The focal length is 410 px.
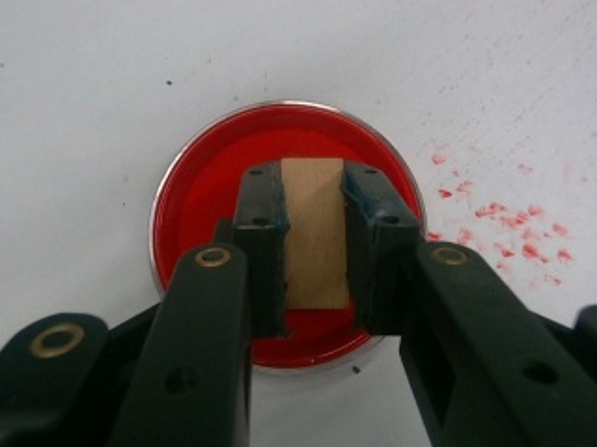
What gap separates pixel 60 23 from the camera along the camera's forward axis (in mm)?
144

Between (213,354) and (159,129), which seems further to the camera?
(159,129)

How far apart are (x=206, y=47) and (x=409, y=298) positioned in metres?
0.11

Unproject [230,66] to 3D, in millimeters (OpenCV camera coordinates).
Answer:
(-24, -55, 139)

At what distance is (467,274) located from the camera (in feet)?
0.24

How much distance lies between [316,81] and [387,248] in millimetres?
78

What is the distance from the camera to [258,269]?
0.08 m

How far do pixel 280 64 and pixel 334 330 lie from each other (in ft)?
0.30

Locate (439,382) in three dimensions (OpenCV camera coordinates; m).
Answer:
(0.025, 0.029, 0.073)

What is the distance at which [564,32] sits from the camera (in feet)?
0.46

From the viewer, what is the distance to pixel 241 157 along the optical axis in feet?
0.41

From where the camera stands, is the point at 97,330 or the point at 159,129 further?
the point at 159,129

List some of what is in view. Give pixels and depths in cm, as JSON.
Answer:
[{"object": "pale tan wooden block", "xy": [314, 231], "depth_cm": 10.2}, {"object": "white table cover", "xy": [34, 140], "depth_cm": 13.6}]

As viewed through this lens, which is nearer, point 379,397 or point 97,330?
point 97,330

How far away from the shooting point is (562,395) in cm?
5.0

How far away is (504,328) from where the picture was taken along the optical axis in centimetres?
6.1

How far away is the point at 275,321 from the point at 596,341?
5.6 cm

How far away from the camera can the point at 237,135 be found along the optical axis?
0.12 meters
